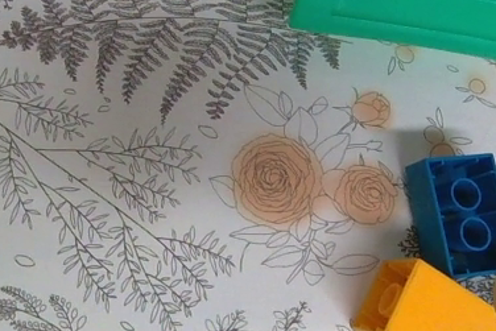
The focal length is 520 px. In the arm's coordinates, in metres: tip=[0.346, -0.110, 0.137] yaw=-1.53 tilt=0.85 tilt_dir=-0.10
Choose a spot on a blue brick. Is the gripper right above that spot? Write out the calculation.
Blue brick: pixel (457, 203)
Where the gripper would land: (188, 290)
Offset right in the image ~ 0.106 m
Offset up in the image ~ 0.032 m
Image right, in the arm's axes = (cos(yaw), sin(yaw)) = (cos(-1.53), sin(-1.53)) = (0.041, -0.999)
Image up, in the arm's axes = (-sin(yaw), cos(yaw)) = (0.999, 0.041)
Move = offset right * image right + offset up * image up = 0.106 * (0.041, -0.999) + 0.032 * (0.999, 0.041) = (0.036, -0.105) m
Target = tip + move = (0.346, -0.110) + (0.036, -0.105) = (0.382, -0.215) m
Length of the move = sqrt(0.036**2 + (-0.105)**2) = 0.111 m
Lined up (within 0.02 m)? 0.111 >= 0.02, so no
